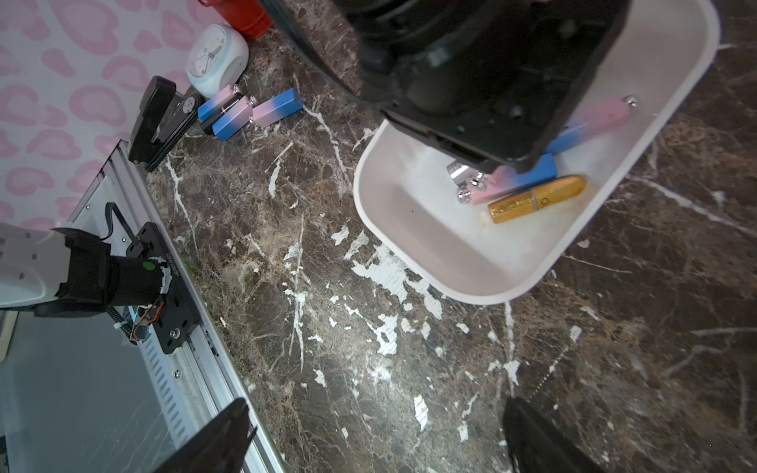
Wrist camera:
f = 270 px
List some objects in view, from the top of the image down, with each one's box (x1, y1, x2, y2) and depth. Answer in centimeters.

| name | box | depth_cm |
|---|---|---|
| white round clock | [186, 24, 249, 98] | 39.2 |
| black stapler | [128, 76, 205, 172] | 42.8 |
| pink and blue tube | [198, 84, 241, 121] | 39.6 |
| pink and blue tube | [252, 88, 303, 128] | 34.8 |
| pink and blue tube | [213, 96, 253, 141] | 38.0 |
| gold tube | [488, 175, 586, 223] | 21.7 |

